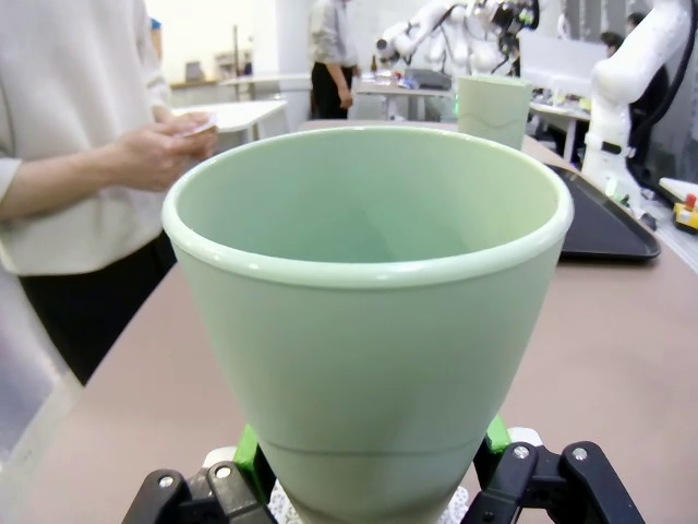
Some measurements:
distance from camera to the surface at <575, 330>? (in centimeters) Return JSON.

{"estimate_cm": 28.0}

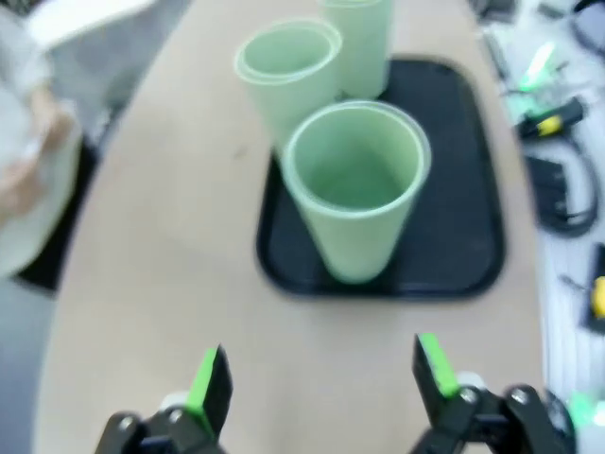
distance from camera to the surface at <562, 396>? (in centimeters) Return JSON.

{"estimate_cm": 35.4}

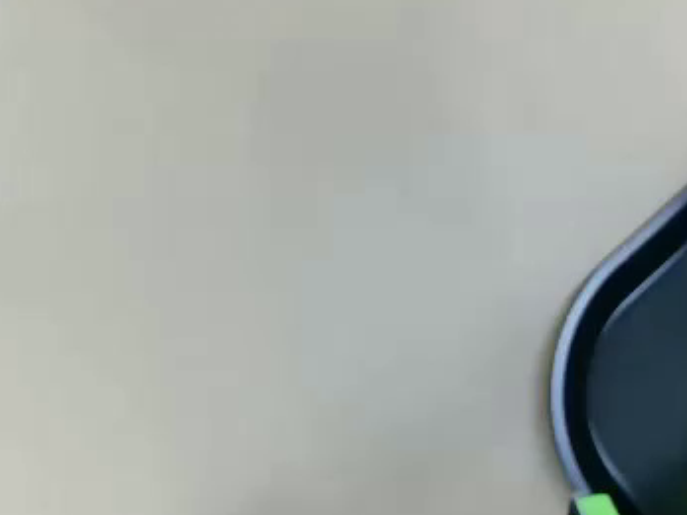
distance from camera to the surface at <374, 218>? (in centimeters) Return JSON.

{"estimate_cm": 25.7}

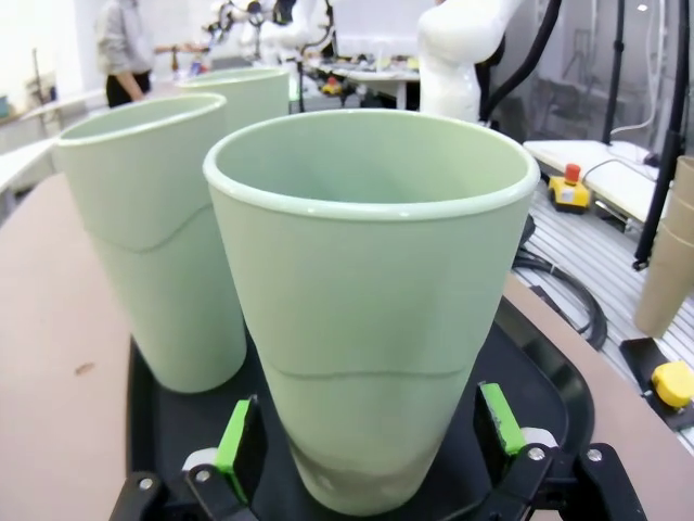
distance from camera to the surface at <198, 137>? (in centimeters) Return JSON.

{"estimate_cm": 14.6}

